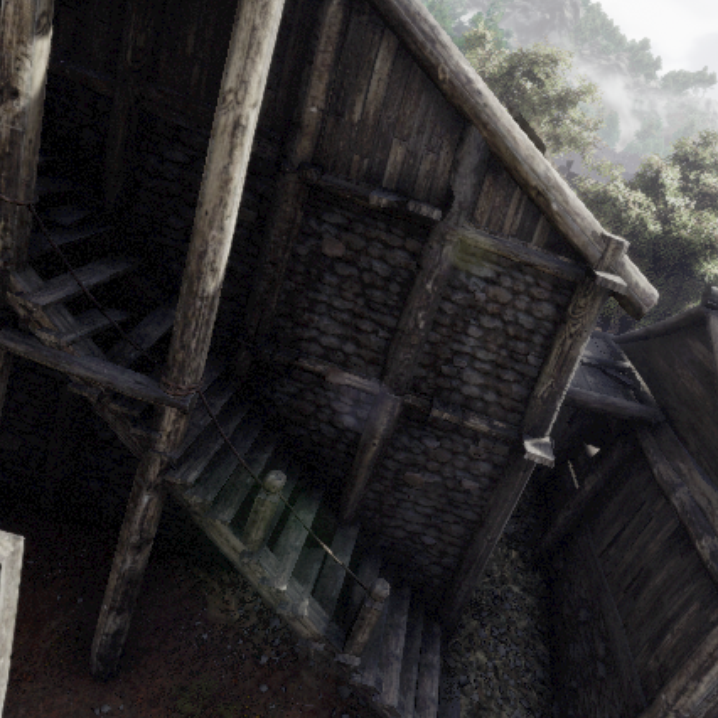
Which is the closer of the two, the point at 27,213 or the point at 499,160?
the point at 27,213

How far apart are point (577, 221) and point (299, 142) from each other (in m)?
4.14

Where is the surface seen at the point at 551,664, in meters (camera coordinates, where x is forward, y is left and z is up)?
(11.00, -3.95, -6.11)

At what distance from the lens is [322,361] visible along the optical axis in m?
8.91

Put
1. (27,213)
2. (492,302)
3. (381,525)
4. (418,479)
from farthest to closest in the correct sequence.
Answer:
1. (381,525)
2. (418,479)
3. (492,302)
4. (27,213)

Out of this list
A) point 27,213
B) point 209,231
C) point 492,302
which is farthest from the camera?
point 492,302

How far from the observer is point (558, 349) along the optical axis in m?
8.09

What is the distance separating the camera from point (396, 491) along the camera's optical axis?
970 centimetres

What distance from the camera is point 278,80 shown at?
292 inches

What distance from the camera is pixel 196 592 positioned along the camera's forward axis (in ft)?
34.6

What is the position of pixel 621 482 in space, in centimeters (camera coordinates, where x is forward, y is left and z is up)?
(1122, -566, -263)

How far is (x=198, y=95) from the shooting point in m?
7.69

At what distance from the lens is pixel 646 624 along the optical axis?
8.75 m

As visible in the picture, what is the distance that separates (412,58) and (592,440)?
1022cm

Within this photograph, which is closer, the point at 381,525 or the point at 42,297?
the point at 42,297

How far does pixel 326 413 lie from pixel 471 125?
513 cm

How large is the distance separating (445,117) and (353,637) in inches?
298

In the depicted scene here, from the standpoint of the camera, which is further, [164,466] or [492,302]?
[492,302]

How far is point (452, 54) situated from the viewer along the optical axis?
22.3ft

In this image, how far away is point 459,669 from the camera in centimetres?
1055

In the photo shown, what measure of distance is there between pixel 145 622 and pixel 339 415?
15.6 ft

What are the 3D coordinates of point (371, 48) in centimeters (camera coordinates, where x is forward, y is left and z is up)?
(705, -19, 425)

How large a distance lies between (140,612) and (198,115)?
818cm
